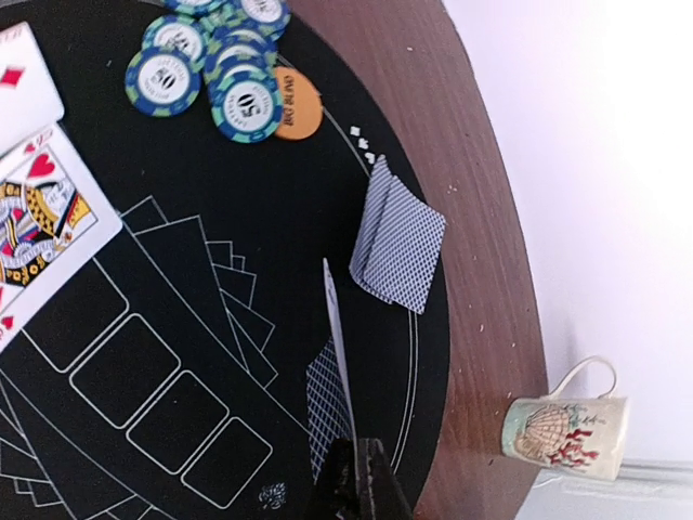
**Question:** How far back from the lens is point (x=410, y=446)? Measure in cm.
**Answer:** 25.4 centimetres

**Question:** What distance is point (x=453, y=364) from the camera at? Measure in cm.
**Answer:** 30.2 centimetres

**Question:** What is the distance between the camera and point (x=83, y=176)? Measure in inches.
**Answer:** 5.0 inches

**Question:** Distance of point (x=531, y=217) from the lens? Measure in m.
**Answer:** 0.430 metres

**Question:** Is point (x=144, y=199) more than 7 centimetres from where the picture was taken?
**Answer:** yep

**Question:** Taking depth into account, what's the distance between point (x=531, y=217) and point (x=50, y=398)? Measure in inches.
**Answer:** 19.3 inches

